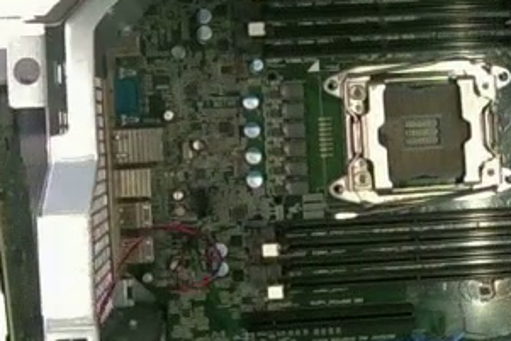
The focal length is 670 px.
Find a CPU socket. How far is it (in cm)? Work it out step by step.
Location: (418, 121)
Edge pixels: (415, 66), (424, 198)
Size in pixels = sqrt((424 - 415)**2 + (198 - 66)**2) = 132 px
True size ~ 7.1 cm
Depth = focal length * true size / size in pixels = 670 * 7.1 / 132 = 36.0 cm
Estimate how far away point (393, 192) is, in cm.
35.8
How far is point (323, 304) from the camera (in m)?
0.359
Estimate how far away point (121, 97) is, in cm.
34.9
